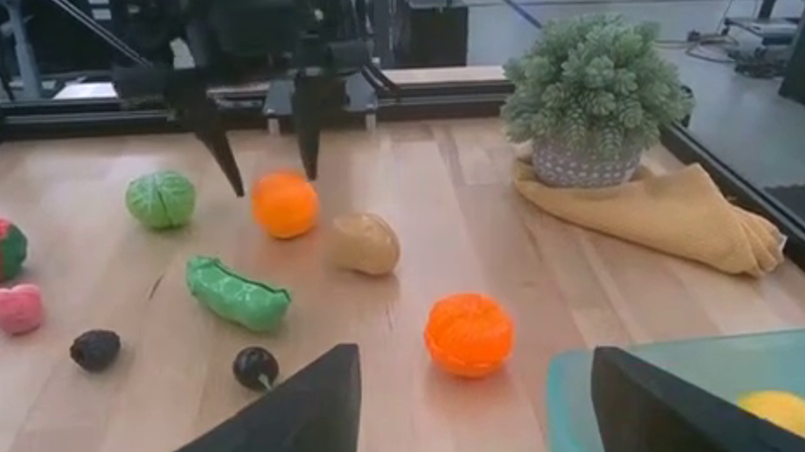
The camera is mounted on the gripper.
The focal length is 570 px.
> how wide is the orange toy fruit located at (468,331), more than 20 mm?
Yes
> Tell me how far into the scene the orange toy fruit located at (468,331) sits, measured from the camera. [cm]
32.2
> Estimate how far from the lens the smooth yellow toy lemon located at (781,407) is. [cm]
26.6
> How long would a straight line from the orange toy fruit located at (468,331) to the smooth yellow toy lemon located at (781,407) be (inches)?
6.3
